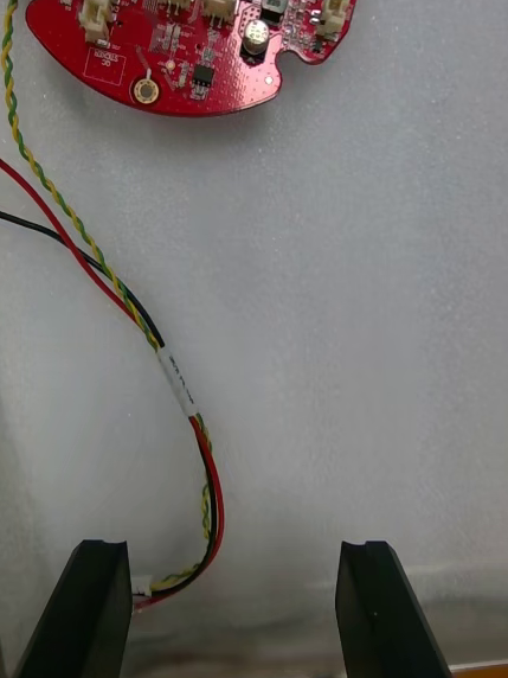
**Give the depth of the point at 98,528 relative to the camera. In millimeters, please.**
~162 mm

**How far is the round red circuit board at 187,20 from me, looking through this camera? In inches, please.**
~4.4 in

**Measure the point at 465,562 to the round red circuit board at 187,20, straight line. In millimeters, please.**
~196 mm

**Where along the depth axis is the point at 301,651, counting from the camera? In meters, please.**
~0.169 m

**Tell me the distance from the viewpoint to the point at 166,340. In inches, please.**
~5.8 in

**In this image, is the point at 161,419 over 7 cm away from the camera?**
yep

